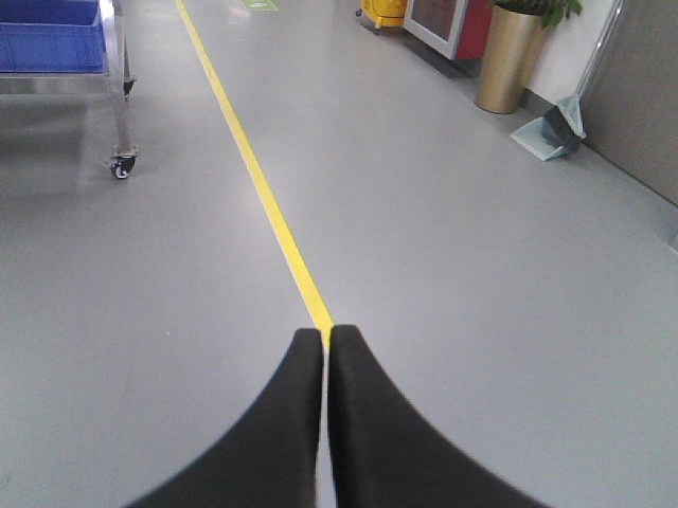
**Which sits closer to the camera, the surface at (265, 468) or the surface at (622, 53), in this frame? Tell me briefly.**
The surface at (265, 468) is nearer the lens.

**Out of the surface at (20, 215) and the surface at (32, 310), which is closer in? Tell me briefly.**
The surface at (32, 310) is closer to the camera.

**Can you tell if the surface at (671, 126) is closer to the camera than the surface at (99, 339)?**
no

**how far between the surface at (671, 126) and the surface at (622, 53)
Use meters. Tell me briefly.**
About 0.41 metres apart.

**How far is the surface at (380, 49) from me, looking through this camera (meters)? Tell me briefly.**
3.65 metres, roughly.

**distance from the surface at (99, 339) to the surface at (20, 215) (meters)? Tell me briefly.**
Approximately 0.66 metres.

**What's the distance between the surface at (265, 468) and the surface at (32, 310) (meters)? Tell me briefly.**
I get 1.57 metres.

